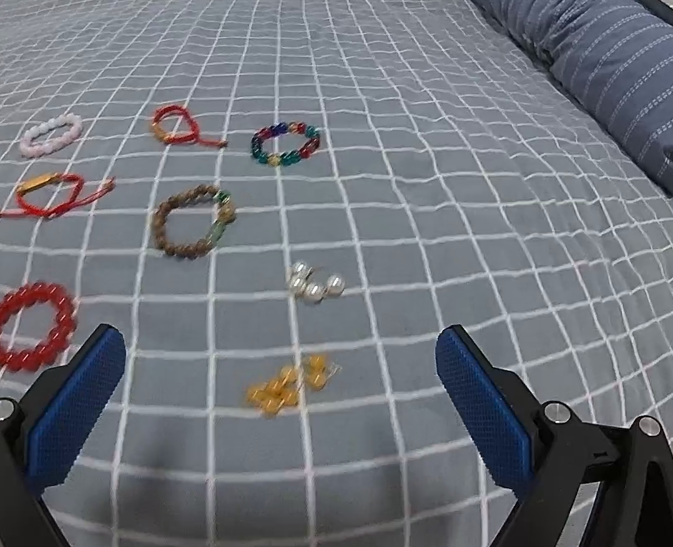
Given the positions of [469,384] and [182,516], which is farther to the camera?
[182,516]

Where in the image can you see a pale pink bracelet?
(52, 135)

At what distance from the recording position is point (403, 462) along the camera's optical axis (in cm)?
18.6

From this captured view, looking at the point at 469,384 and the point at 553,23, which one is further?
the point at 553,23

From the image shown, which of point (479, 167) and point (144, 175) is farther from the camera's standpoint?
point (479, 167)

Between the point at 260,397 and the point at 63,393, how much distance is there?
13.6cm

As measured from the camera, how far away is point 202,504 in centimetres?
15.7

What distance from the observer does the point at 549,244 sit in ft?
0.982

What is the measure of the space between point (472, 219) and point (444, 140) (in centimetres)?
11.1

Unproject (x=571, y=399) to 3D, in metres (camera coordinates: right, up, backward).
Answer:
(0.159, -0.089, -0.214)

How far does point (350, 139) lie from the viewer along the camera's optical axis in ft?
1.136

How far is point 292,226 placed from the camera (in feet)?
0.883

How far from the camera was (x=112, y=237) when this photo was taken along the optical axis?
0.783ft

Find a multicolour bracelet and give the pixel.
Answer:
[286,143]

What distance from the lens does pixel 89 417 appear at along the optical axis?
7.8 cm

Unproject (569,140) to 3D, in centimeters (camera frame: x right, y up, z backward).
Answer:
(30.9, 15.8, -41.3)

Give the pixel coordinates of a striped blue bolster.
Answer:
(635, 65)

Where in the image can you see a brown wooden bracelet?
(191, 223)

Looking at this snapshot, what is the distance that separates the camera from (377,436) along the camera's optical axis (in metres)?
0.194

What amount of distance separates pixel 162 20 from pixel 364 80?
41.6 cm

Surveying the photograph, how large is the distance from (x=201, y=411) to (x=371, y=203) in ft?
0.636
